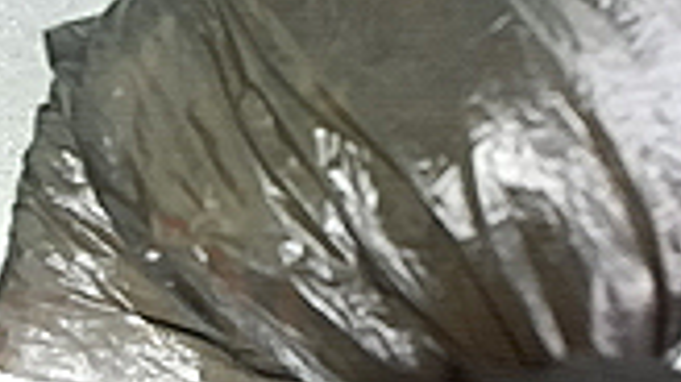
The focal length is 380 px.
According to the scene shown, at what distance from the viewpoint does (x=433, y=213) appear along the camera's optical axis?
0.125 meters

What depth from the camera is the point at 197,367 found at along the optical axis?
6.21 inches

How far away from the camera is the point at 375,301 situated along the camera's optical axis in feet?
0.431

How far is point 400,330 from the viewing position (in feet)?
0.431

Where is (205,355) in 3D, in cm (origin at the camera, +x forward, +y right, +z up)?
(15.6, -5.6, -6.8)

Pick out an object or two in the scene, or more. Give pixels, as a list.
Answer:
- brown bag (267, 172)

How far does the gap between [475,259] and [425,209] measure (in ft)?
0.076

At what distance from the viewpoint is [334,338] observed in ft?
0.443

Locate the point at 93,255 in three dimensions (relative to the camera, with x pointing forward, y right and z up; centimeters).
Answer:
(16.0, -10.6, -2.8)

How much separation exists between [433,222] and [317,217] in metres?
0.040

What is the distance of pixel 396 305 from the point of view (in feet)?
0.427

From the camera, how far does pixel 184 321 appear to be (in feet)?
0.512

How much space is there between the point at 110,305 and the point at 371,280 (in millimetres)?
114

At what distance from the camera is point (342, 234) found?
0.132 metres

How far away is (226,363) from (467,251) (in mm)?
107
